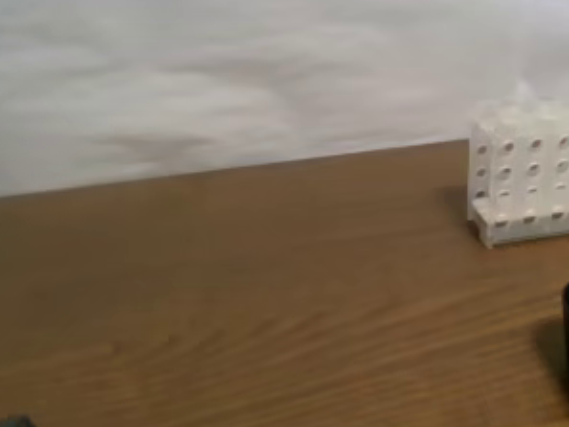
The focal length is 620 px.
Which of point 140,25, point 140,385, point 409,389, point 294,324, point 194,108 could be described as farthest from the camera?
point 194,108

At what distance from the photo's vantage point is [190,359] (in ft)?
1.282

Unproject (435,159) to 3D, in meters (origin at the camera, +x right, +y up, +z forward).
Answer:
(0.152, 0.054, 0.614)

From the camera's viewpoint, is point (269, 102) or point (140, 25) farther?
point (269, 102)

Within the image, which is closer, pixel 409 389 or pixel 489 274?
pixel 409 389

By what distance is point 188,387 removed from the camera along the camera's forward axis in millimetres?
368

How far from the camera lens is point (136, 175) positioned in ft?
2.115

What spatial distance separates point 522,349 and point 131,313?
26.3cm

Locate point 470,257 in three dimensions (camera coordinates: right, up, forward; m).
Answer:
(0.139, -0.033, 0.453)

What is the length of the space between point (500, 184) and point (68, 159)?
41.7 centimetres

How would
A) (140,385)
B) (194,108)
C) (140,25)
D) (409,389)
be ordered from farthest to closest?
(194,108), (140,25), (140,385), (409,389)

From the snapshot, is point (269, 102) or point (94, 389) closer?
point (94, 389)

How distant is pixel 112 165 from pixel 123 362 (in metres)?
0.290

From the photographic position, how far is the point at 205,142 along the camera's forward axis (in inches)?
24.92

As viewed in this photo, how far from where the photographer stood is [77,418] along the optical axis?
35.7cm

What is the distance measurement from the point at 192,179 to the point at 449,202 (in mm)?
255

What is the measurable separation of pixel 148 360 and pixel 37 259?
0.182 m

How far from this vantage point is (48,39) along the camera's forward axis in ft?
1.898

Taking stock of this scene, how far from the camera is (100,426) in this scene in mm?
350

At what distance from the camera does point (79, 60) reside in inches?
23.18

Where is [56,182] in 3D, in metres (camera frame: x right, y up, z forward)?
(-0.226, 0.030, 0.644)

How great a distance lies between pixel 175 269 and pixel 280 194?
0.137 meters

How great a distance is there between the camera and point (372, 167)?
610 mm
